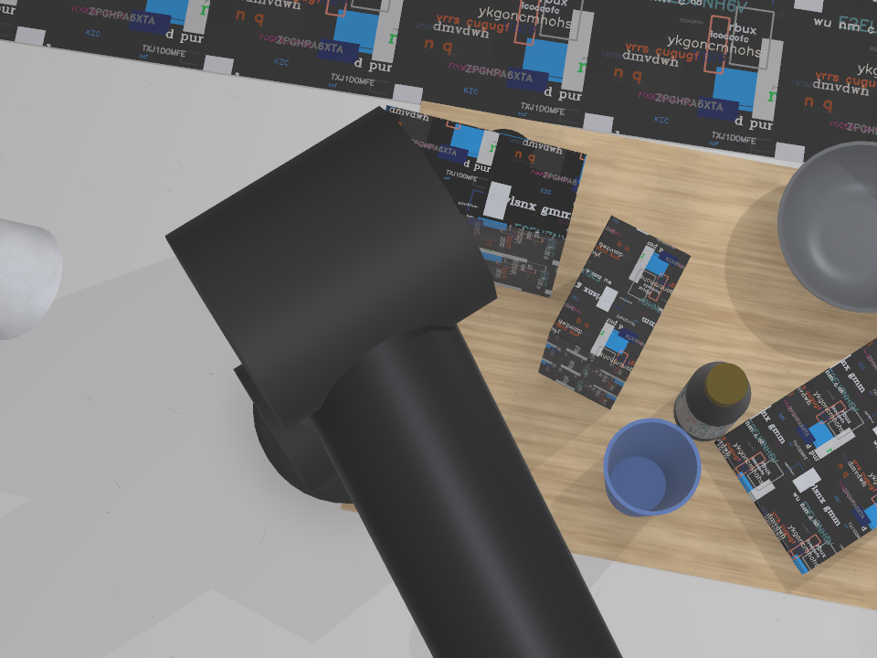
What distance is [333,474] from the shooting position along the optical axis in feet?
4.60

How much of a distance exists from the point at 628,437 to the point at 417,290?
1.927 feet

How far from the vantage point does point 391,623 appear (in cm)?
150.2

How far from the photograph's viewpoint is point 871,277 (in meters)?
1.55

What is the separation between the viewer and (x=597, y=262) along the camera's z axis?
1.39 metres

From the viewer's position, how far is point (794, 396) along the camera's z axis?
152.4 centimetres

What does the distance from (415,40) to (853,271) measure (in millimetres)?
1022

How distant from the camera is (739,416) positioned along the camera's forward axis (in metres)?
1.44

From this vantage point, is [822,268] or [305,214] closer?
[305,214]

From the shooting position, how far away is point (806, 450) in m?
1.51

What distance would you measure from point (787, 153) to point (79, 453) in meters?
1.19

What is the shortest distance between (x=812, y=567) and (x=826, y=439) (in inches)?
3.91

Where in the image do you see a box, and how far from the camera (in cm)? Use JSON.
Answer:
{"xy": [611, 312], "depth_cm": 138.7}

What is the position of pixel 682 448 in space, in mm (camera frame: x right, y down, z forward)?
(179, 87, 1443)

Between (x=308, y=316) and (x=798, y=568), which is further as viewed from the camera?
(x=798, y=568)

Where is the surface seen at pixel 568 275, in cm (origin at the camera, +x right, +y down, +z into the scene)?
(10.3, -4.2, 155.7)

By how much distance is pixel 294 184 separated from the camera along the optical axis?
897 mm

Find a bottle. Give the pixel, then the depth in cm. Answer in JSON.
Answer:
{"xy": [713, 400], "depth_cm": 141.5}

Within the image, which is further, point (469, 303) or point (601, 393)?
point (601, 393)
